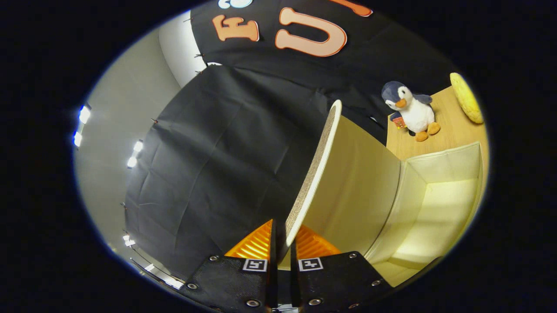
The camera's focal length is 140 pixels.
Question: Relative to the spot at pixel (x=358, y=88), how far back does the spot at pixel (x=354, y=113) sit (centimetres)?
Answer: approx. 15.0 cm

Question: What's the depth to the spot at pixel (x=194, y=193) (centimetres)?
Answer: approx. 66.3 cm

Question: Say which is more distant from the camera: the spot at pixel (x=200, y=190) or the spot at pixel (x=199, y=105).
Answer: the spot at pixel (x=199, y=105)

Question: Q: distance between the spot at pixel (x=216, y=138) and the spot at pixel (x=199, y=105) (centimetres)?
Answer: approx. 36.7 cm

